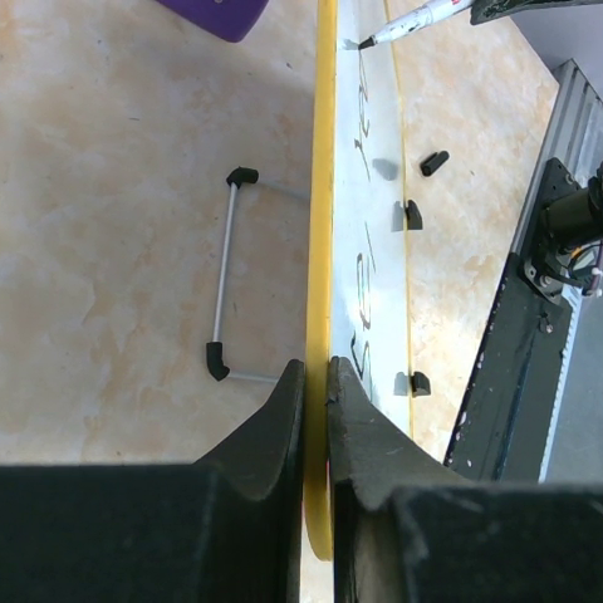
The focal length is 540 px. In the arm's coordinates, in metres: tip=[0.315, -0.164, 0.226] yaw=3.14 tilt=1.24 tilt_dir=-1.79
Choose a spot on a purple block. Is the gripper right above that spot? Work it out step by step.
Purple block: pixel (222, 25)
Spot straight below the gripper: (124, 425)
Gap right in the image ≈ 0.036 m
Gap up in the image ≈ 0.297 m
Image right, in the arm's axes = (cos(yaw), sin(yaw)) = (cos(3.14), sin(3.14)) = (-1.000, 0.002)
Image up, in the arm's axes = (-sin(yaw), cos(yaw)) = (-0.002, -1.000)
Move = gap right × image right + gap up × image up = 0.036 × (-1.000, 0.002) + 0.297 × (-0.002, -1.000) = (-0.037, -0.297) m
New position = tip + move = (0.315, -0.164) + (-0.037, -0.297) = (0.278, -0.461) m
Distance to move = √((-0.037)² + (-0.297)²) = 0.299 m
Lined up (within 0.02 m)? 0.299 ≥ 0.02, so no
